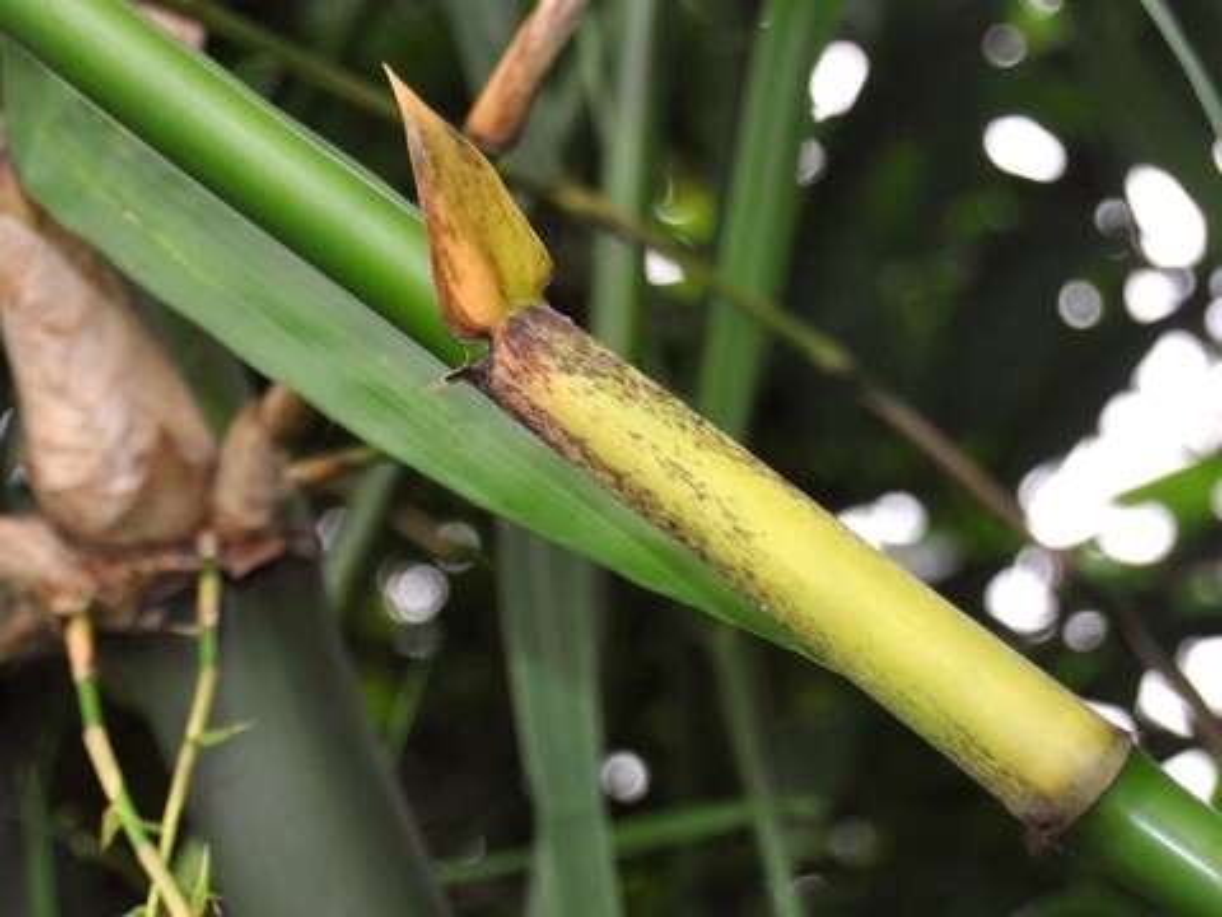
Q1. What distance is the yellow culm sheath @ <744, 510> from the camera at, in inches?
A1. 21.4 inches

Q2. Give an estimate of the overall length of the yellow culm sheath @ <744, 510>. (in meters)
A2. 0.160 meters

